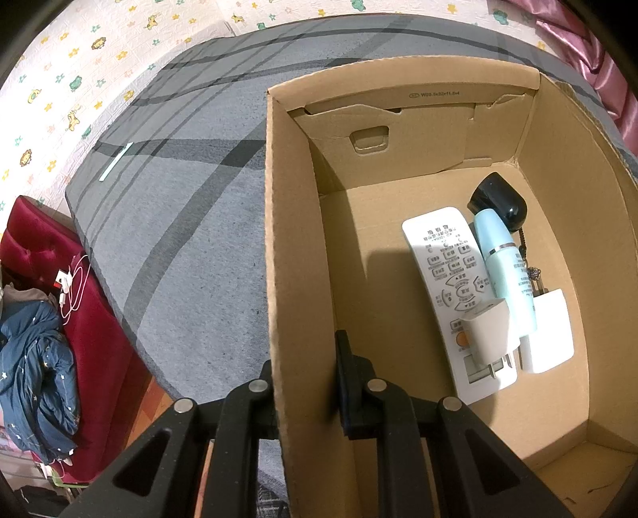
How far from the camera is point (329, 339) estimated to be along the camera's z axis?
0.100 m

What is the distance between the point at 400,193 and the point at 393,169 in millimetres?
22

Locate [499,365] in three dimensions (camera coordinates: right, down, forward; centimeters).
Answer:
(11.8, 5.7, 11.6)

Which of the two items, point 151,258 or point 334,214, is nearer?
point 334,214

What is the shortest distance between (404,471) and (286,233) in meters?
0.086

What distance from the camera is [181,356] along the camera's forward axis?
203 millimetres

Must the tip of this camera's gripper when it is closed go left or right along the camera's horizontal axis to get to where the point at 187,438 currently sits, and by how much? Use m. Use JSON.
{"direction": "left", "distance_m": 0.037}

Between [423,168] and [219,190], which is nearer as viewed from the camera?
[423,168]

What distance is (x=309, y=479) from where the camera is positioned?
0.199 feet

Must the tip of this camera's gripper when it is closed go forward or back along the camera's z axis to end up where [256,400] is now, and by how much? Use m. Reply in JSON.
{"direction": "back", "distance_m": 0.058}

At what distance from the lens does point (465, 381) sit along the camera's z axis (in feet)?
0.403

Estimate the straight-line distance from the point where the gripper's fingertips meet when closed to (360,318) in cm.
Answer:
5.2

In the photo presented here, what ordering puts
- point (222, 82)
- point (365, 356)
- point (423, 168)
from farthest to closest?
point (222, 82) → point (423, 168) → point (365, 356)

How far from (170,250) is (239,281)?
4.80 inches

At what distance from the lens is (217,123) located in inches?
14.47

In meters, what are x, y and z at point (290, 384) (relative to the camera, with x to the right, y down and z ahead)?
(-0.007, 0.033, 0.068)

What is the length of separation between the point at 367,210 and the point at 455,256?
0.281 ft

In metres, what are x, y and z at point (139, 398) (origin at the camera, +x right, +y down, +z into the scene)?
(-0.819, 0.575, 0.831)

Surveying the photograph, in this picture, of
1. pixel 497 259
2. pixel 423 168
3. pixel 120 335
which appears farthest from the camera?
pixel 120 335

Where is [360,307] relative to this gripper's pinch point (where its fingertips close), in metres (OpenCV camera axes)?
(0.034, -0.012, 0.043)

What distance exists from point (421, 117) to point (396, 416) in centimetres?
18.5

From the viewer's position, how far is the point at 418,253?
0.151m

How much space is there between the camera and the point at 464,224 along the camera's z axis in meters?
0.145

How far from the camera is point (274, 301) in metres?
0.074

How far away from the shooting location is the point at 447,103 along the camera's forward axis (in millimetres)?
125

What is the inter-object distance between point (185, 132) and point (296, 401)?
1.784 ft

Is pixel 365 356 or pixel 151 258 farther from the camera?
pixel 151 258
